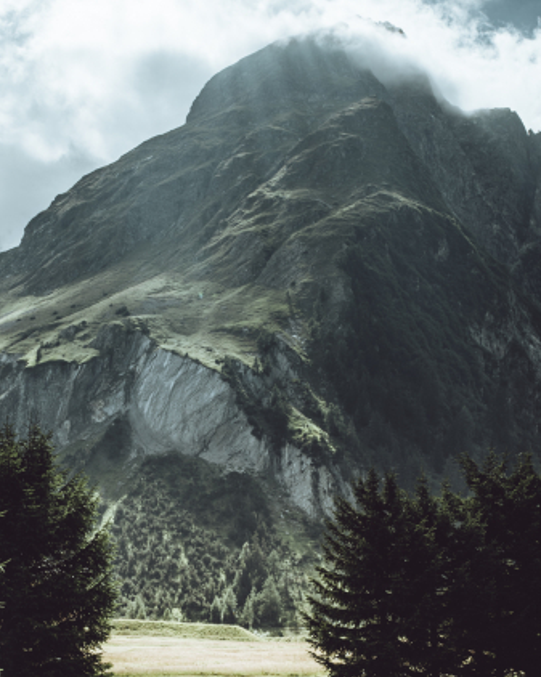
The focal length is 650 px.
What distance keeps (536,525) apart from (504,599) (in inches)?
150

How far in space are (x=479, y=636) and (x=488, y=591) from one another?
206cm

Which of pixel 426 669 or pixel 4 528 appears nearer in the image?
pixel 4 528

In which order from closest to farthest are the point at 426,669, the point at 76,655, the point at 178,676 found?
the point at 76,655
the point at 426,669
the point at 178,676

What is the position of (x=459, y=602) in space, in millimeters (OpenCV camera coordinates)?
(8575, 12063, 29045)

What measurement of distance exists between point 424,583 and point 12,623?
18233 millimetres

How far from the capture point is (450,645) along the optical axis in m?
28.5

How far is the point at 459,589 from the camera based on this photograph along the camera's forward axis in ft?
95.2

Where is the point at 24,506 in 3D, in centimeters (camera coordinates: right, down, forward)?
(-851, 584, 2136)

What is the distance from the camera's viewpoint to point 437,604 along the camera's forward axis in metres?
28.9

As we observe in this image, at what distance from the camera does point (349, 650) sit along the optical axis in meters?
28.7

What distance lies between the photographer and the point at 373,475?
33.3m

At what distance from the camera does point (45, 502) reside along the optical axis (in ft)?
72.8

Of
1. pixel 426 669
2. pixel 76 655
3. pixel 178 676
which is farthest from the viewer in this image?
pixel 178 676

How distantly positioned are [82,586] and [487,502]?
20.5 metres

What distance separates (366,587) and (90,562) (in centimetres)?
1351

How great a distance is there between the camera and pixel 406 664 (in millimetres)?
28702

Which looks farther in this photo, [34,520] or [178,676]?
[178,676]

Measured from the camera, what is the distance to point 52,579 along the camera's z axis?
2082 cm

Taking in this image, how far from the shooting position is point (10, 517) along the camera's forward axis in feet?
69.6

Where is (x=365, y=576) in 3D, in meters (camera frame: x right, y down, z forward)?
(4.40, 11.19, 29.62)

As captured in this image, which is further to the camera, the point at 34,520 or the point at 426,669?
the point at 426,669

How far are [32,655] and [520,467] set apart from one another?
2441 centimetres
